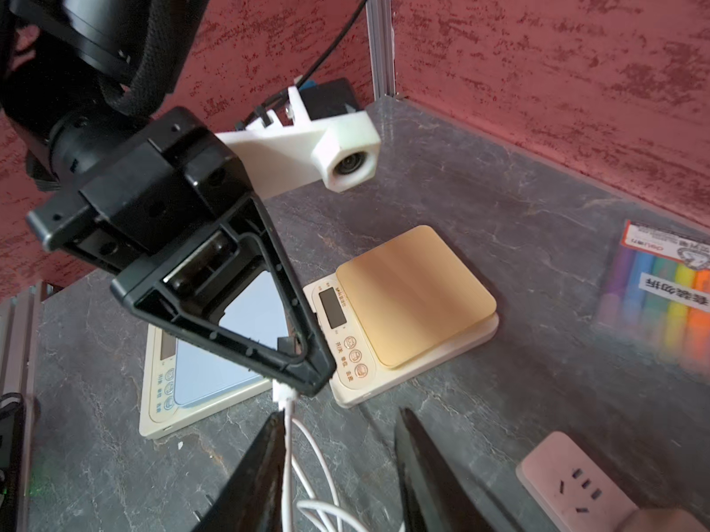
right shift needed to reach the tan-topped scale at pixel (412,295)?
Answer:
Yes.
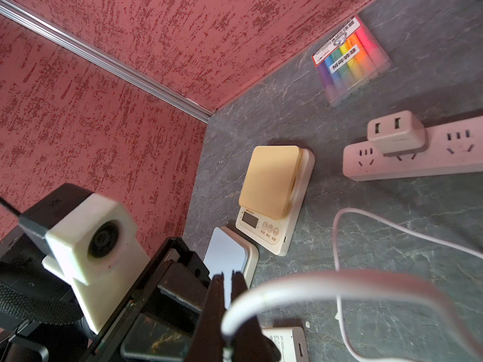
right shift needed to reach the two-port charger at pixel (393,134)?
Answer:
Yes.
